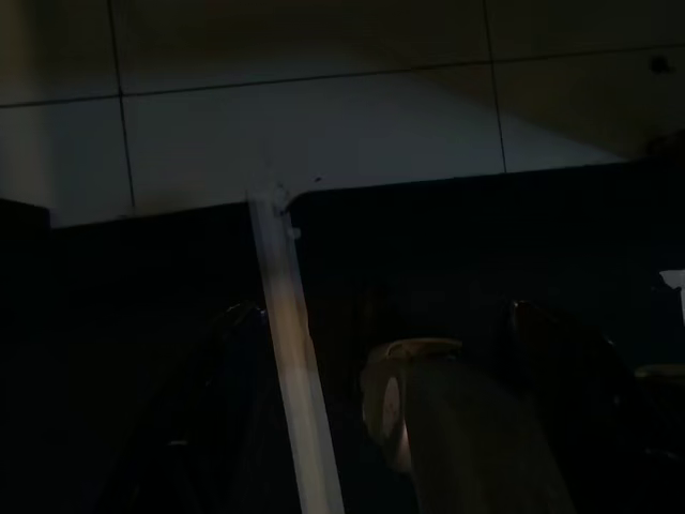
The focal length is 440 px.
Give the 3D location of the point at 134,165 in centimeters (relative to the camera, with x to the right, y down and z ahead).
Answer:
(-30.9, -13.3, 63.3)

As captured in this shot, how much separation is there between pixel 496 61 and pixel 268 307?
1.706 ft

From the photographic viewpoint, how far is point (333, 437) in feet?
2.133

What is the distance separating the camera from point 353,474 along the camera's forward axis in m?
0.649

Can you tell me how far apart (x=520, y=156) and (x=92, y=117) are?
645mm

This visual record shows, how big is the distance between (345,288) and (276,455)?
0.868 ft

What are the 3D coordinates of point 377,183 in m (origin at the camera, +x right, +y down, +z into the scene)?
(0.046, -0.109, 0.653)

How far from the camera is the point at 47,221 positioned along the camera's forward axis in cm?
62.8

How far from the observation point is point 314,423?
0.637 metres

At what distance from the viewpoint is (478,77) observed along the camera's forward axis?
679 millimetres

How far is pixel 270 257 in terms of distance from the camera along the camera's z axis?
2.113 feet

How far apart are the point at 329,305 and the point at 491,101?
0.406 meters

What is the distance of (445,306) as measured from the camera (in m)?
0.660

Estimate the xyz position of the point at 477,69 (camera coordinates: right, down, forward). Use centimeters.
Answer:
(20.5, -29.3, 67.9)

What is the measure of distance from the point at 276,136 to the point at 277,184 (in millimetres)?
71

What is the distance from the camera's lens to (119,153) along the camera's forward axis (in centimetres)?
63.2

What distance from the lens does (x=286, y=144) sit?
0.641 m

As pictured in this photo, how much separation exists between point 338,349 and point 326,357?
2.1 cm
